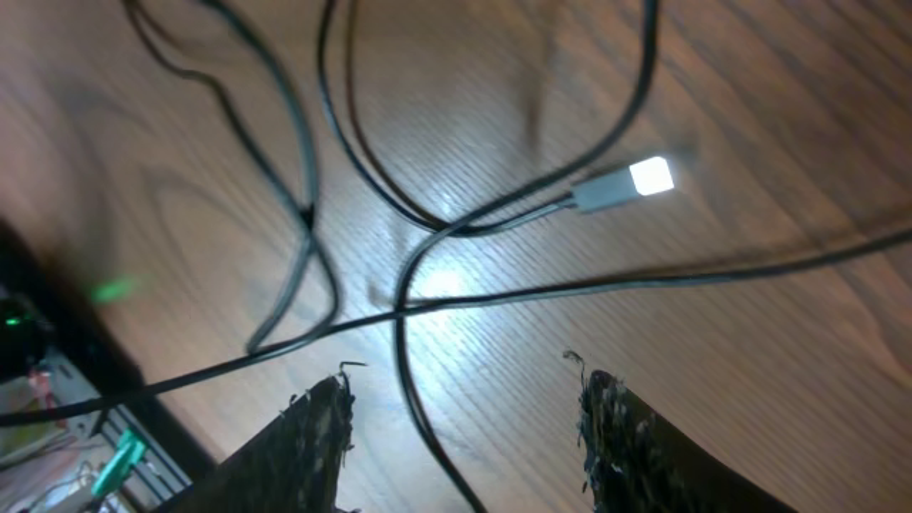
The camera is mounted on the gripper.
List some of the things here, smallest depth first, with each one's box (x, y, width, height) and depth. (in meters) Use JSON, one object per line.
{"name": "grey cable connector", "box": [571, 157, 103, 55], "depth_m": 0.181}
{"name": "green plastic part", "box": [91, 429, 56, 68], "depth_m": 0.367}
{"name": "black electronic device", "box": [0, 224, 215, 262], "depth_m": 0.373}

